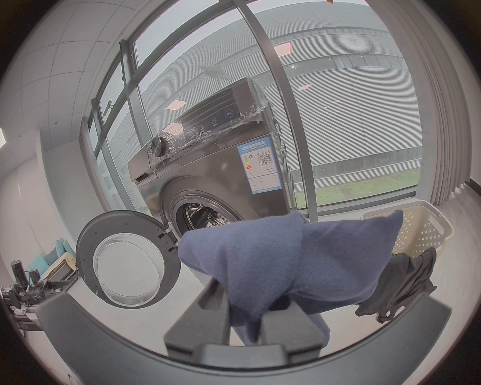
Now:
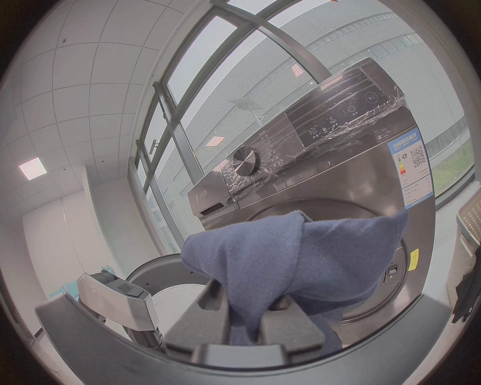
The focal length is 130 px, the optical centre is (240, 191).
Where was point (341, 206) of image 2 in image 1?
[210, 183]
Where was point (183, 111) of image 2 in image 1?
[143, 73]
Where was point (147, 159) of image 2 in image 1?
[101, 120]
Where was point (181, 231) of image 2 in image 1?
[132, 199]
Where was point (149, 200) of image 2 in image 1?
[99, 165]
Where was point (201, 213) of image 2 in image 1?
[136, 179]
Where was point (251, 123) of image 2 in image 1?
[203, 99]
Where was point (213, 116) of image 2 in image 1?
[170, 85]
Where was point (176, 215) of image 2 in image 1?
[127, 181]
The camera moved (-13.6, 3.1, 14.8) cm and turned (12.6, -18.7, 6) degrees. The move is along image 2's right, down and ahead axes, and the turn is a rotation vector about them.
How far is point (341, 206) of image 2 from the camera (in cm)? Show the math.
In image 1: (210, 183)
Lens distortion: too large to triangulate
Depth ≈ 18.4 cm
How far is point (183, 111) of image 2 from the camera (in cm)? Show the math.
In image 1: (143, 73)
Lens distortion: too large to triangulate
Depth ≈ 143.1 cm
